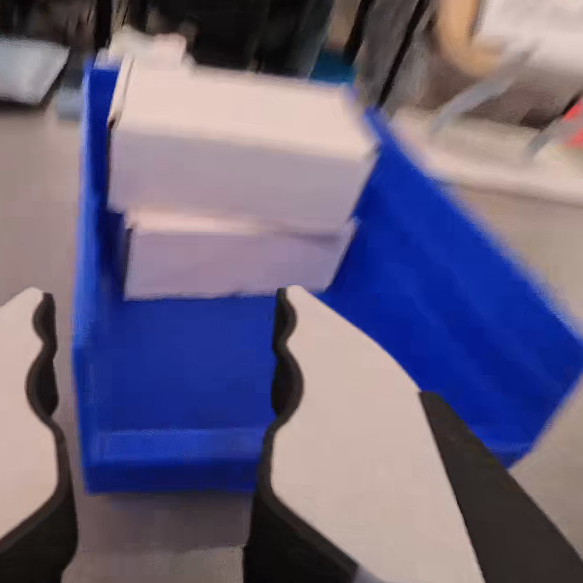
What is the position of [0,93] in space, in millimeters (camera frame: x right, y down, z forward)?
(-292, -198, 458)

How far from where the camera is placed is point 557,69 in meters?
0.544

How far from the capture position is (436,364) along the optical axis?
0.304 metres

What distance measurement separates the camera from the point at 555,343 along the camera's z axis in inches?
9.76

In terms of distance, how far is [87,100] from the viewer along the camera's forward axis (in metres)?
0.317

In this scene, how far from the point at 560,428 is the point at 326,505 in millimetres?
329

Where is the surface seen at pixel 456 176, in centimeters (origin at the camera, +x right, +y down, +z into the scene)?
(16.7, -12.4, 62.9)

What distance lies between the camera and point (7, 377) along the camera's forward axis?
0.267 feet

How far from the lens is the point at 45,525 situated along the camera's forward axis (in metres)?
0.059

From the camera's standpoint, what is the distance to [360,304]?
1.214ft

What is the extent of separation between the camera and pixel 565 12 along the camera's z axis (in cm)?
54.3

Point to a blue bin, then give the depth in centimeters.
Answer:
(174,384), 27.9 centimeters
